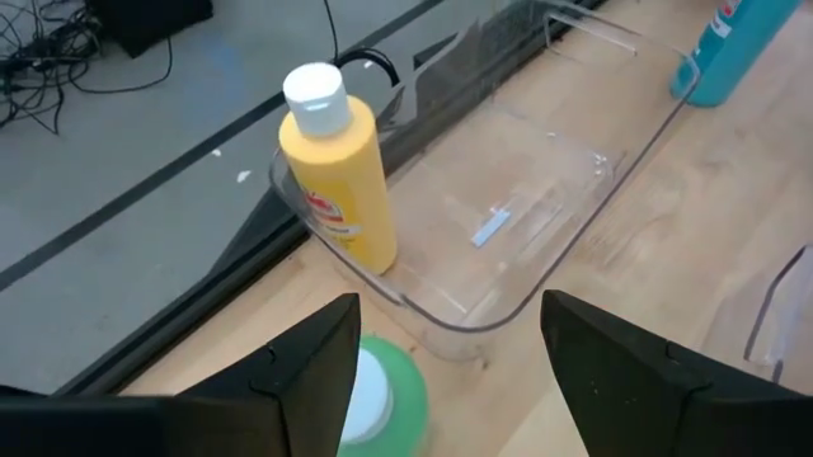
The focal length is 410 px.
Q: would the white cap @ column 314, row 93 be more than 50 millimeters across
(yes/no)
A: no
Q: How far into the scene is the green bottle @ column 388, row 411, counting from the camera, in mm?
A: 125 millimeters or so.
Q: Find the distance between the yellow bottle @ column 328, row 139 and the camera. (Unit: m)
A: The depth is 0.204 meters.
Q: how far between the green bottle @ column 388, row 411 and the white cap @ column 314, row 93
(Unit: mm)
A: It comes to 139 millimeters.
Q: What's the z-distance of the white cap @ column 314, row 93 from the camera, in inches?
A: It's about 7.4 inches away.
